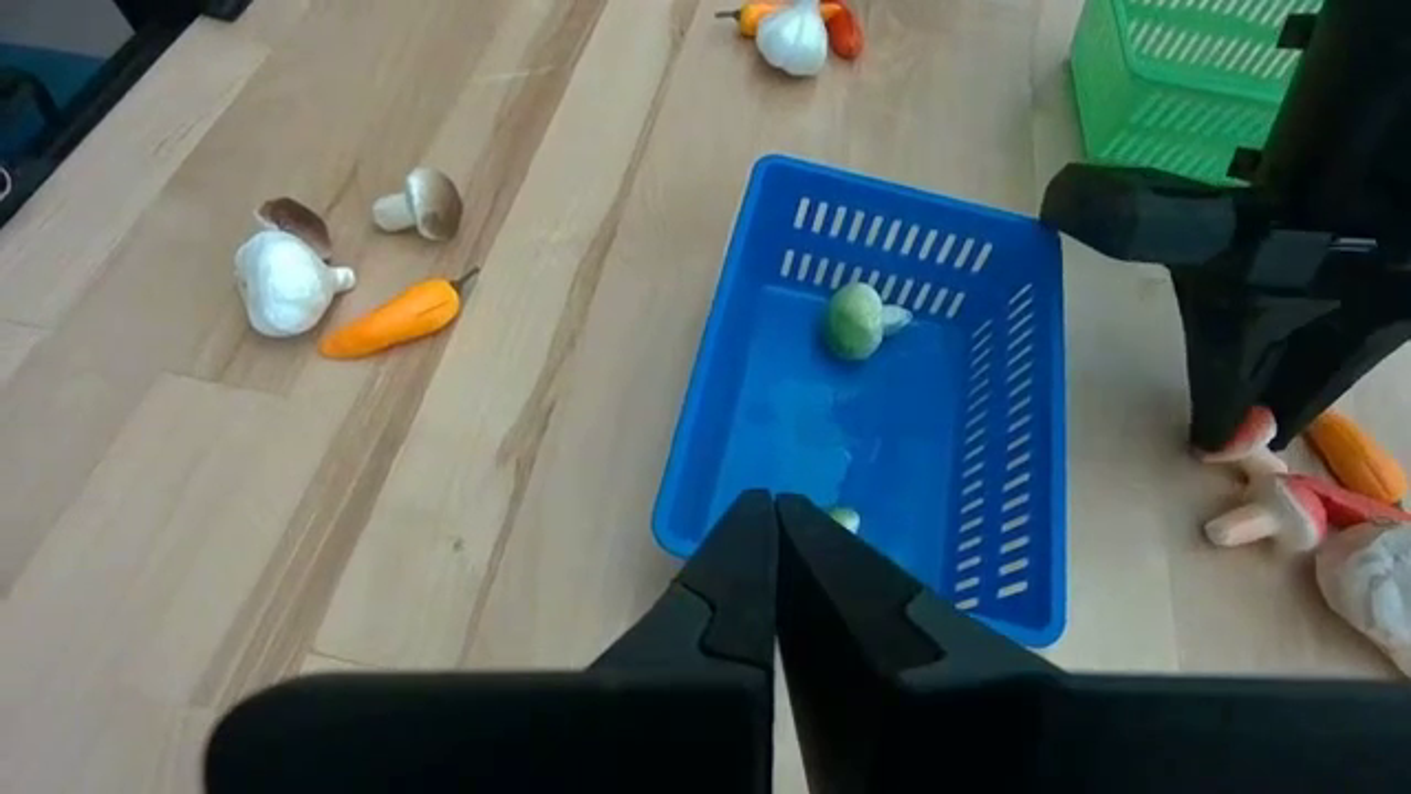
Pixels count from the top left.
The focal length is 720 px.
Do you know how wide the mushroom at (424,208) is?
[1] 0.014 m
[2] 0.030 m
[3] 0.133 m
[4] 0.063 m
2

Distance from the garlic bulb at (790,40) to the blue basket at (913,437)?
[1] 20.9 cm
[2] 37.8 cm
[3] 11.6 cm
1

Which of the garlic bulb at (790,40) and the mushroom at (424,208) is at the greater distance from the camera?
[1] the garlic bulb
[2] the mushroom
1

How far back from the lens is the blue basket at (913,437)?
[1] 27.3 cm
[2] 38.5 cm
1

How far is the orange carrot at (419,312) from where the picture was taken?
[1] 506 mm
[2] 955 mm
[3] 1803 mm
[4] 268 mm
4

